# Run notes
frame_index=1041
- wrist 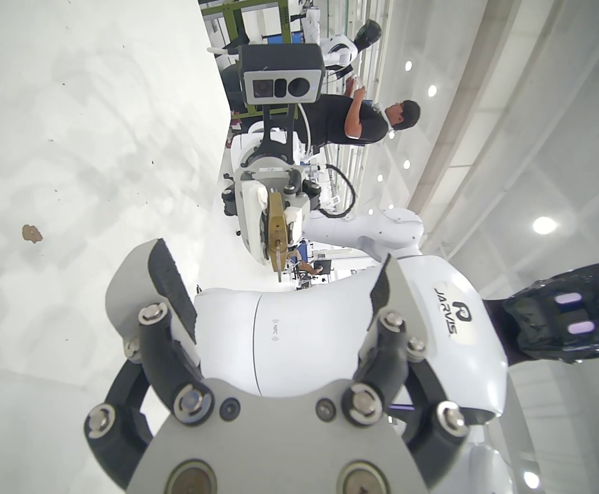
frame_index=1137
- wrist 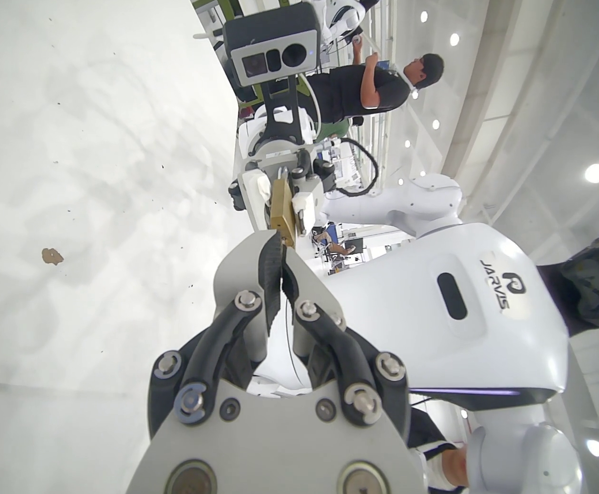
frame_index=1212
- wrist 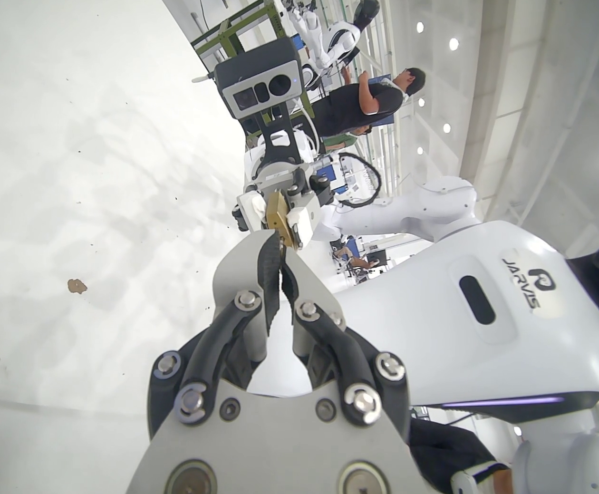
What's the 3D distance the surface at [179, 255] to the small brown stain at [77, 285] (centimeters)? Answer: Around 12.2 cm, point to point.
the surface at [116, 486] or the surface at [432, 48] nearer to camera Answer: The surface at [116, 486] is in front.
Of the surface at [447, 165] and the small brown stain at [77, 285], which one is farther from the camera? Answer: It would be the surface at [447, 165].
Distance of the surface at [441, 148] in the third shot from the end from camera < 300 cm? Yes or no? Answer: no
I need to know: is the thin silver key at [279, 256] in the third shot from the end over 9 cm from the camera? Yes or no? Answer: yes
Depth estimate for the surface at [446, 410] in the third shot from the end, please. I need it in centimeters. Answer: It's roughly 6.7 cm from the lens.
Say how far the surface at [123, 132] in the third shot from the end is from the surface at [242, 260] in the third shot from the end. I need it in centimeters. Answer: roughly 271.9 cm
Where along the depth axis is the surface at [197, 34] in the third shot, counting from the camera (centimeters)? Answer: I'd say 204.2 cm.
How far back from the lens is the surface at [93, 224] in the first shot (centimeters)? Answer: Its depth is about 18.4 cm.
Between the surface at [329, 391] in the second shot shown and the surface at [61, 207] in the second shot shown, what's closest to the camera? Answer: It's the surface at [329, 391] in the second shot shown.
